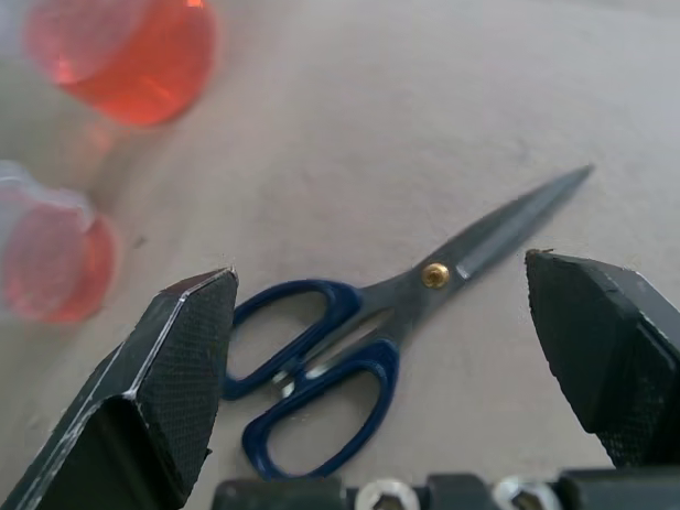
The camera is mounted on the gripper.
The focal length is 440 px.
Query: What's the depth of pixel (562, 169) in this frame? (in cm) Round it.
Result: 16 centimeters from the camera.
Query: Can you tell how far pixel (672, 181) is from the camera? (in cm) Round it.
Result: Estimated at 15 centimeters.
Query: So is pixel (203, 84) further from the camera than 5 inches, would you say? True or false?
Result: true
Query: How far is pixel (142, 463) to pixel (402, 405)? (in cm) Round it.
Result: It comes to 11 centimeters.
